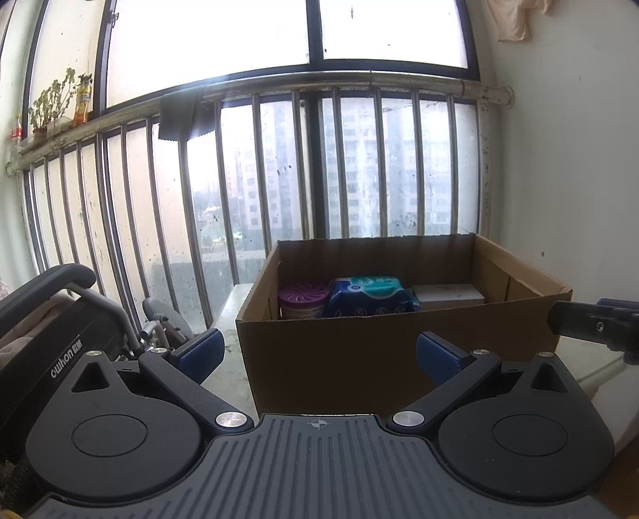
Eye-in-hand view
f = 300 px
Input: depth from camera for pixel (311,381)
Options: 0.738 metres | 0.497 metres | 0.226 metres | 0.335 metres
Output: 0.226 metres
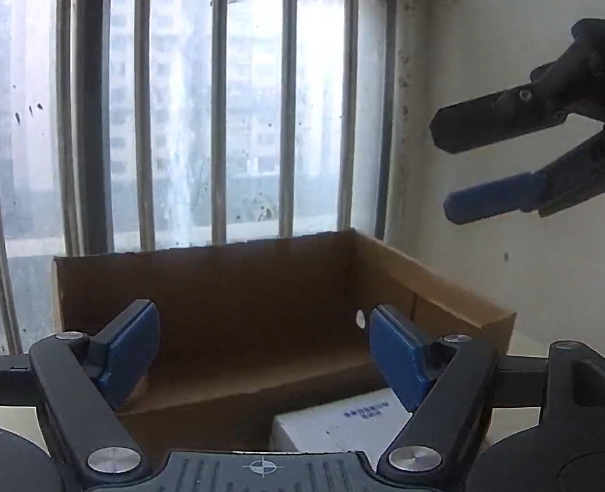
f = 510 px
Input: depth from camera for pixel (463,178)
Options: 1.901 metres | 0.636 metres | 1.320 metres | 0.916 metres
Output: 0.916 metres
